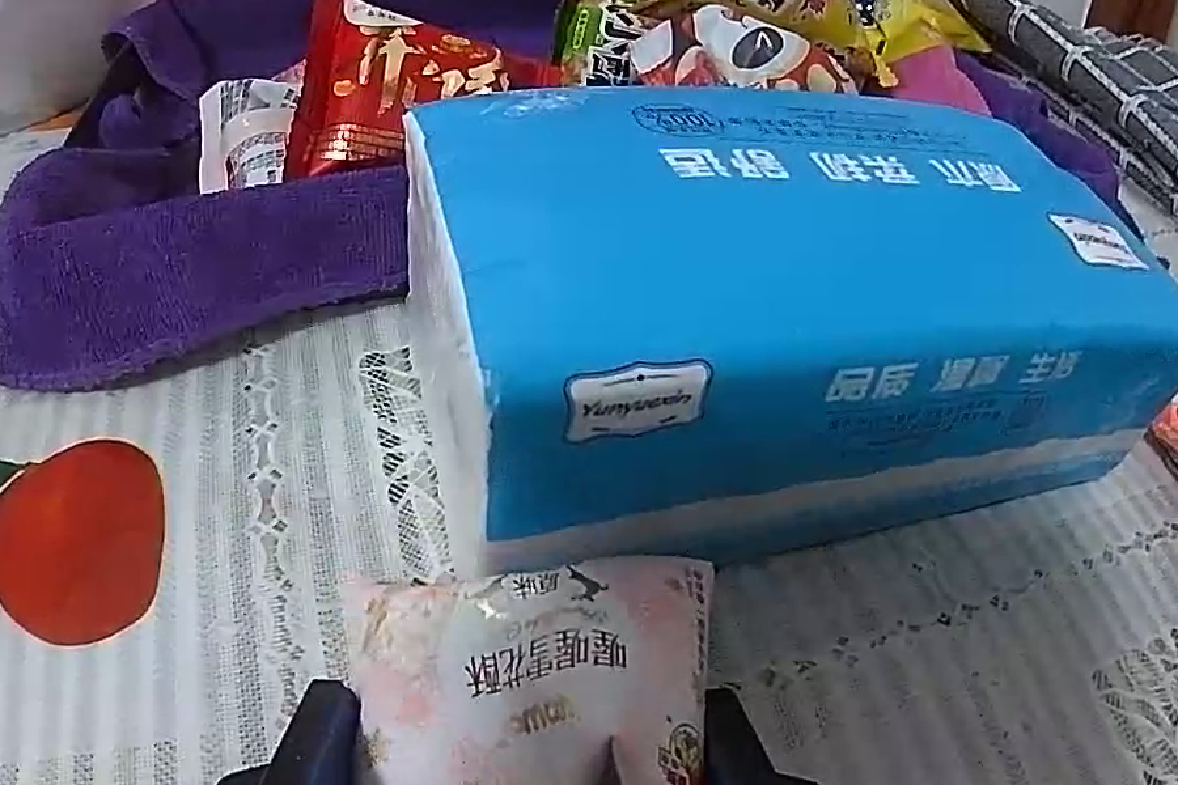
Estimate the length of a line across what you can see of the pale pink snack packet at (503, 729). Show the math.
Real span ≈ 4.6 cm
Endpoints: (362, 732), (702, 725)
Span in the image = sqrt((702 - 362)^2 + (732 - 725)^2) = 340 px
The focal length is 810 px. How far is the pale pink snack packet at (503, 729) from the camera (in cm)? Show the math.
Depth = focal length * real span / span in the image = 810 * 4.6 / 340 = 11.0 cm
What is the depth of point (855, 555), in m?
0.148
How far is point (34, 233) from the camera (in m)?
0.152
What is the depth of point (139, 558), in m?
0.144
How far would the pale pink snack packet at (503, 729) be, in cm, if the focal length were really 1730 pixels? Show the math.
Depth = focal length * real span / span in the image = 1730 * 4.6 / 340 = 23.4 cm
